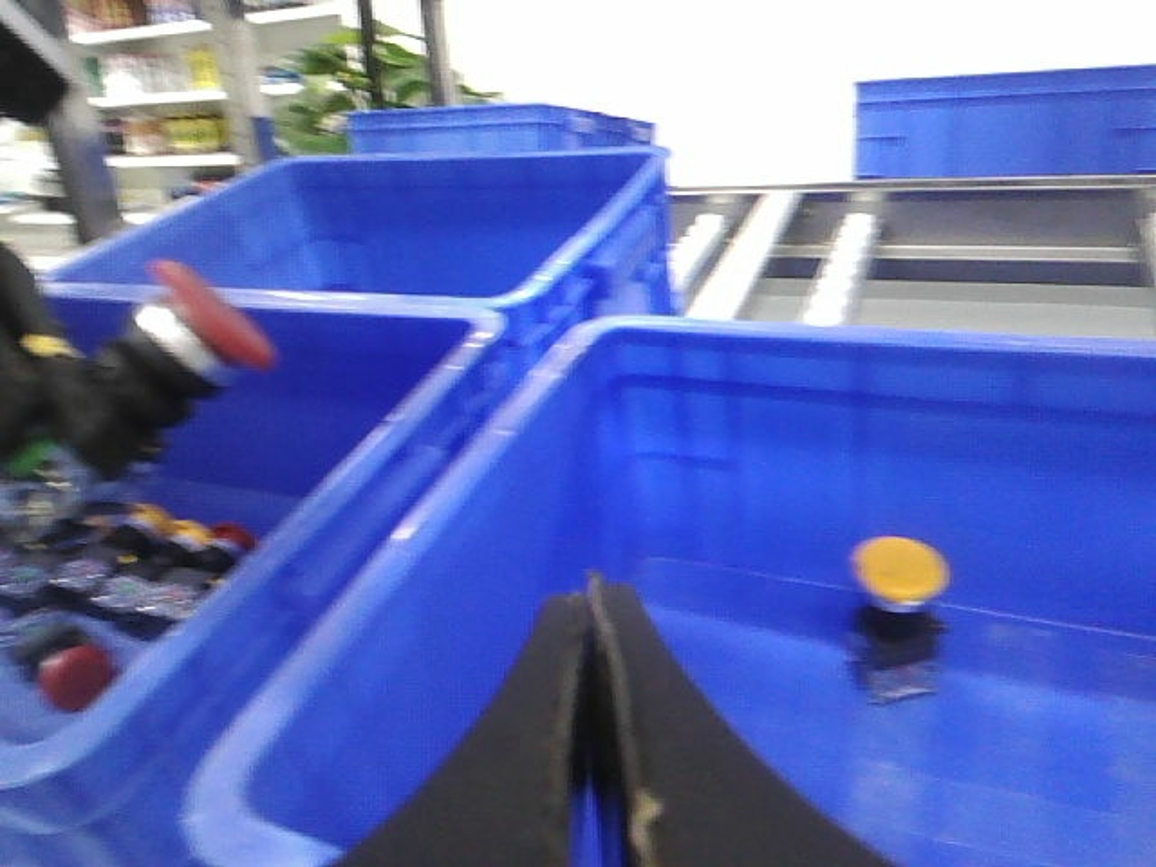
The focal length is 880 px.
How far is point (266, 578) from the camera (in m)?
0.330
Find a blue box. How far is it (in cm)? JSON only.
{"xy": [712, 465], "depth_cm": 47.4}
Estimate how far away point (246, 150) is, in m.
1.493
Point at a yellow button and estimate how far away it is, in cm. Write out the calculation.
Pixel: (900, 569)
Opposite edges: (857, 570), (949, 570)
Size in pixels = 949 - 857 = 92 px
Actual size ≈ 3.8 cm
Distance = focal length * actual size / size in pixels = 880 * 3.8 / 92 = 36.3 cm
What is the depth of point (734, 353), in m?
0.432
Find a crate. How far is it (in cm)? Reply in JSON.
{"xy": [587, 248], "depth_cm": 55.9}
